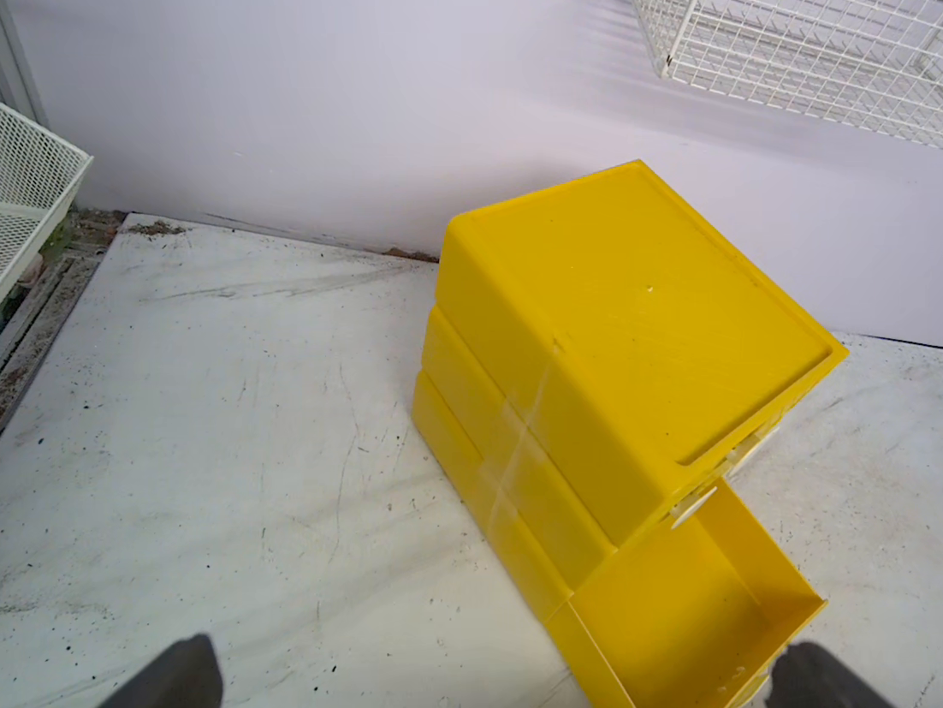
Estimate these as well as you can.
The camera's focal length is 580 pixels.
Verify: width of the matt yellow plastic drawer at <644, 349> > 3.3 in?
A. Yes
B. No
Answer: A.
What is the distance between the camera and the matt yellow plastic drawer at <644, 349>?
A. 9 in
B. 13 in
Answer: B.
